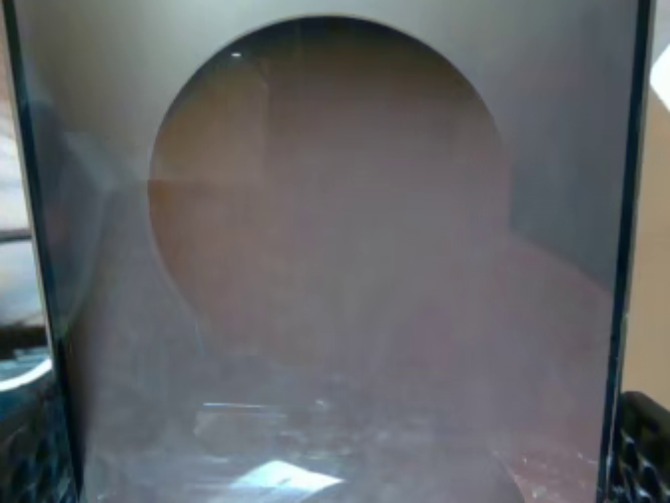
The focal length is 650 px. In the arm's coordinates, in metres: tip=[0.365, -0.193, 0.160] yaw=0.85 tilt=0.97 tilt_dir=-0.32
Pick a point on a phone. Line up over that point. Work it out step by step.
Phone: at (330, 26)
Spot straight below the gripper: (321, 433)
Gap right in the image: about 0.025 m
Gap up in the image: about 0.027 m
Image right, in the arm's axes = (cos(yaw), sin(yaw)) = (cos(0.85), sin(0.85)) = (0.660, 0.751)
Image up, in the arm's axes = (-sin(yaw), cos(yaw)) = (-0.751, 0.660)
Move = gap right * image right + gap up * image up = 0.025 * (0.660, 0.751) + 0.027 * (-0.751, 0.660) = (-0.004, 0.037) m
Goal = tip + move = (0.365, -0.193) + (-0.004, 0.037) = (0.361, -0.156) m
Length of the move = sqrt((-0.004)^2 + 0.037^2) = 0.037 m
Lined up before the move (within 0.02 m)? 0.037 >= 0.02, so no
